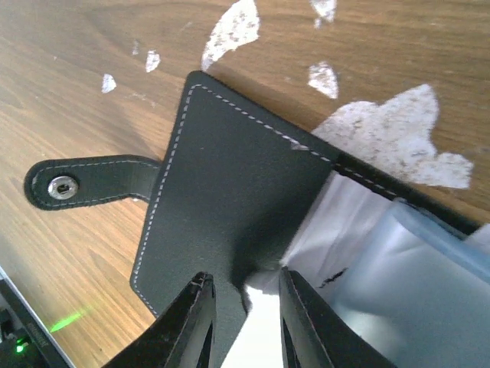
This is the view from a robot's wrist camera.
Question: from the fingertips, is the round metal stud under 10 cm away
Answer: Yes

Question: distance gripper fingertips→the card holder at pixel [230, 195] (centimeters)? Round it.
Answer: 3 cm

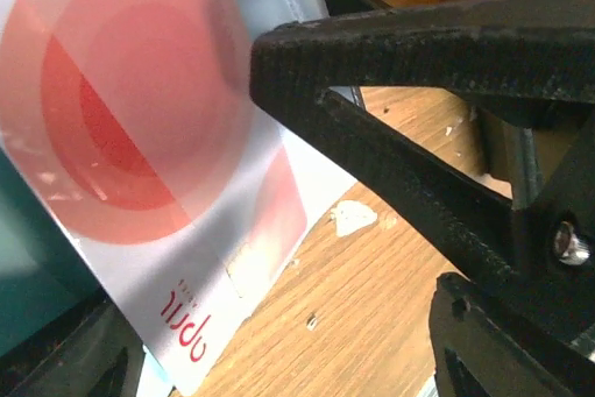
Question: from the fingertips, is the pink card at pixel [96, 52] under 11 cm away
Answer: Yes

